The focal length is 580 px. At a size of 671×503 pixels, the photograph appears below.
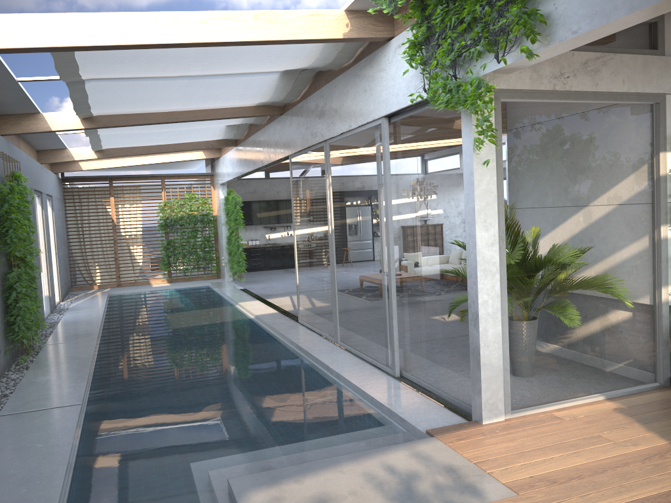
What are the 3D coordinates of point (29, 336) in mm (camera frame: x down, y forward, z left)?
(1087, 7440, 3914)

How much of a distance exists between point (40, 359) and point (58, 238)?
692cm

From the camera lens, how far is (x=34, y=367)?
7.40 m

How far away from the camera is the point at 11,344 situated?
23.9ft

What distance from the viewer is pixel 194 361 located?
759 cm

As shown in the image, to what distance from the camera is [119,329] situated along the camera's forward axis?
10121 mm

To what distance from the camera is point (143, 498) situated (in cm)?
389

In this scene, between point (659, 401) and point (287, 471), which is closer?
point (287, 471)

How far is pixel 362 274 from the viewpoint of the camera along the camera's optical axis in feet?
22.4

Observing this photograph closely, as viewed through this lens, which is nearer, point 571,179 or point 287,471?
point 287,471

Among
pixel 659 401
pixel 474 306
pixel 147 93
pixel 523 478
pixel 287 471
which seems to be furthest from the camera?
pixel 147 93

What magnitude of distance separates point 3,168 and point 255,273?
1062 centimetres

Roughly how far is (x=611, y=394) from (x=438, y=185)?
7.86 ft

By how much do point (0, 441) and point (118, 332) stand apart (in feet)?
16.8

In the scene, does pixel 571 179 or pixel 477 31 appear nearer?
pixel 477 31

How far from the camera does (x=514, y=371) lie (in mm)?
4792

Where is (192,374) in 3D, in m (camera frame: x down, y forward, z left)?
(1.47, 6.95, 1.70)

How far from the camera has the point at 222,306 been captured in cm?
1222

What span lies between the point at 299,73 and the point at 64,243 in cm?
1017

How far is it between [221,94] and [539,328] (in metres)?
5.37

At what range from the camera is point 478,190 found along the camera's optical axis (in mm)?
4532

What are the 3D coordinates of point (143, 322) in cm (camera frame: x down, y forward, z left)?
(131, 1072, 353)

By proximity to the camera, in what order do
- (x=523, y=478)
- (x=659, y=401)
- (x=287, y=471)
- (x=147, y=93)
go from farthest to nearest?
(x=147, y=93)
(x=659, y=401)
(x=287, y=471)
(x=523, y=478)
